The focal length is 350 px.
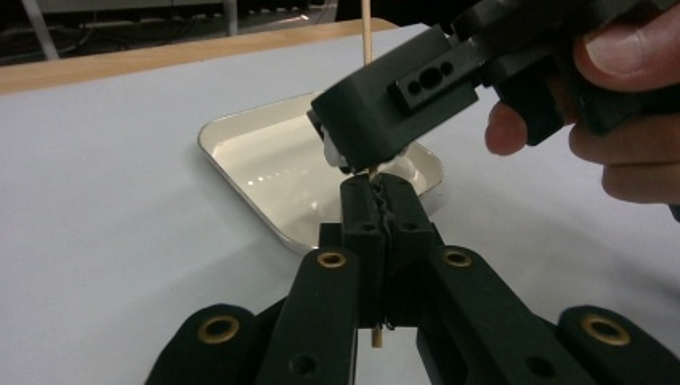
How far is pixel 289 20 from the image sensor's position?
2.249 meters

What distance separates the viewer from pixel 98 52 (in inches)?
61.11

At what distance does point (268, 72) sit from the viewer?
0.385m

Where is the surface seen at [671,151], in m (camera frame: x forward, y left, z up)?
(0.114, -0.109, 0.014)

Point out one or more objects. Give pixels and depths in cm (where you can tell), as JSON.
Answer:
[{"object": "pale grey desk", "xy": [97, 209], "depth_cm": 21.8}, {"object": "shallow cream tray", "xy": [241, 140], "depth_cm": 28.7}, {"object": "skewer", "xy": [366, 32]}]

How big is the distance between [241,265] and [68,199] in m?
0.122

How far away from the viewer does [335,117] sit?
0.099 m

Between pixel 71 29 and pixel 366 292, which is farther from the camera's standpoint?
pixel 71 29

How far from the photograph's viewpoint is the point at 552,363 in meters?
0.048

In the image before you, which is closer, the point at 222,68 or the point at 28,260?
the point at 28,260

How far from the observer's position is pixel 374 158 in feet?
0.325

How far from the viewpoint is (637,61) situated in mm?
96

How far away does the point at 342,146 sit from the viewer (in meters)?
0.103

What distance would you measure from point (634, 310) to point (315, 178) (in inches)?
9.16

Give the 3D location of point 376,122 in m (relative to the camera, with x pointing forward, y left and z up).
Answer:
(0.096, -0.010, 0.019)

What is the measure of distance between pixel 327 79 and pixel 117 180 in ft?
0.795

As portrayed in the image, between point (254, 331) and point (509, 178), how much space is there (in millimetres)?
304
